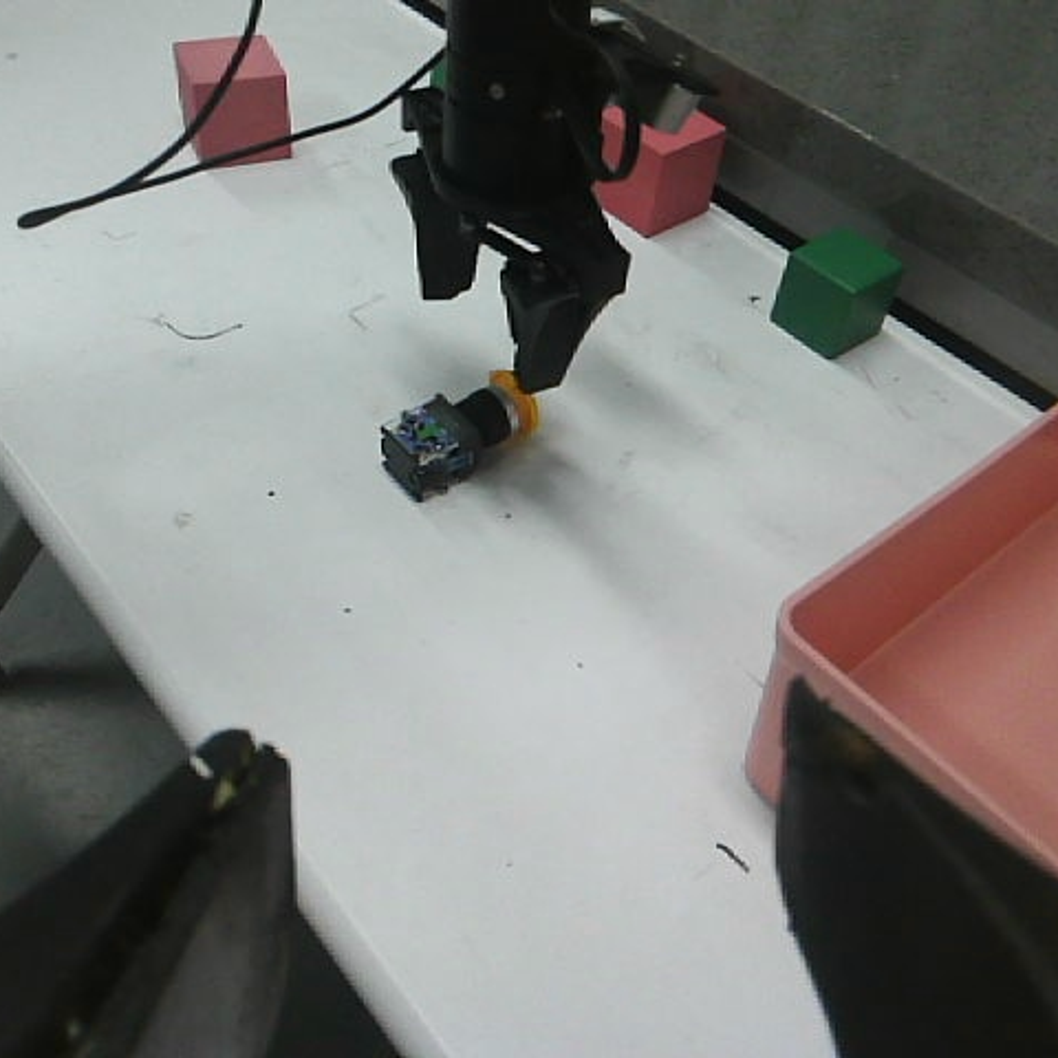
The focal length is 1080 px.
To slide the pink block at pixel x=252, y=115 toward the green cube at pixel x=838, y=285, which way do I push it, left or right, from the camera's view? Answer: Right
If the pink block at pixel x=252, y=115 were turned to face away from the green cube at pixel x=838, y=285, which way would it face in the image, left or right? Answer: Left
